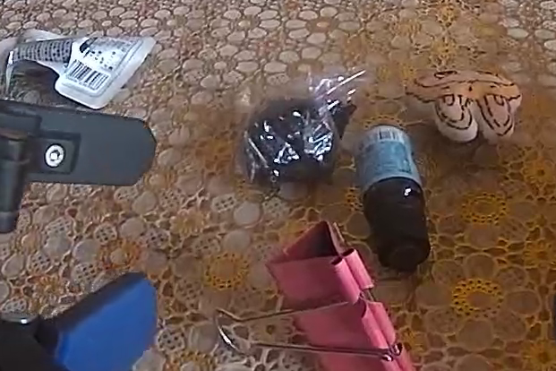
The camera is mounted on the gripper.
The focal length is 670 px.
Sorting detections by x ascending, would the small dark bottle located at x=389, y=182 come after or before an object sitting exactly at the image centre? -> After.
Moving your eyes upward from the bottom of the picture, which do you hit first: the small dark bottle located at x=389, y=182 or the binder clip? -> The binder clip.
